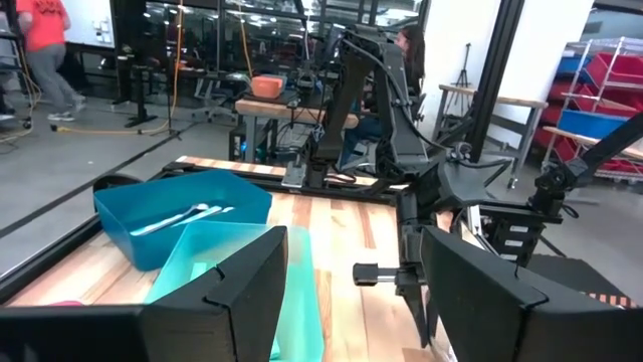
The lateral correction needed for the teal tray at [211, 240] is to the left.
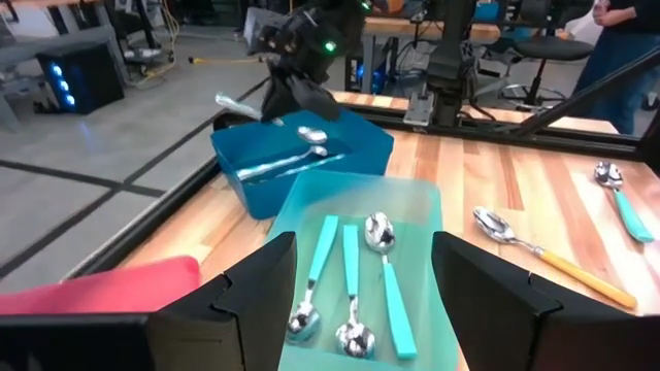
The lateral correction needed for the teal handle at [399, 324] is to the right.
